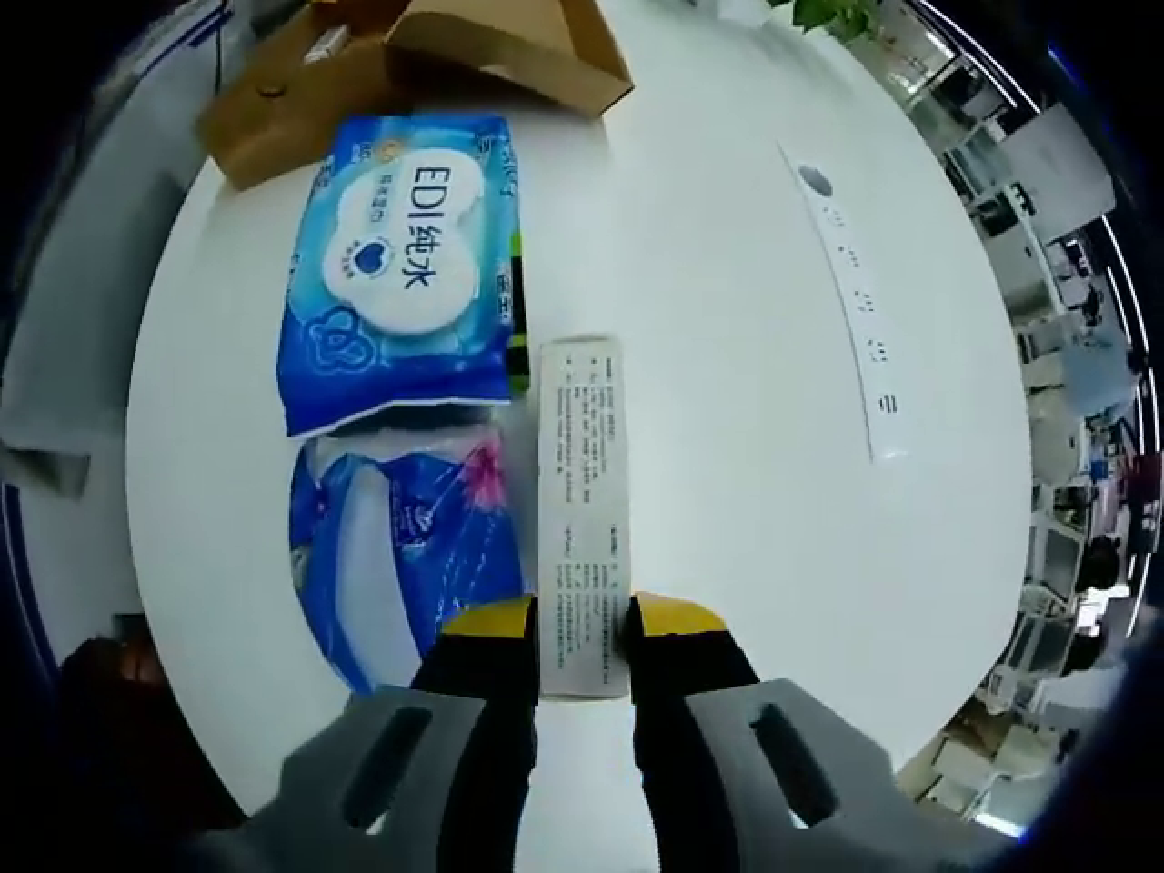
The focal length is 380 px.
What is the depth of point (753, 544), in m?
0.20
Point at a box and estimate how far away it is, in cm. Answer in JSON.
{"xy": [584, 501], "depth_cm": 11.4}
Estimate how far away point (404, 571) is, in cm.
11.5
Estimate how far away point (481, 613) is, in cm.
9.5
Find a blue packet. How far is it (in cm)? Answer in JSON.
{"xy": [397, 313], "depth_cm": 13.8}
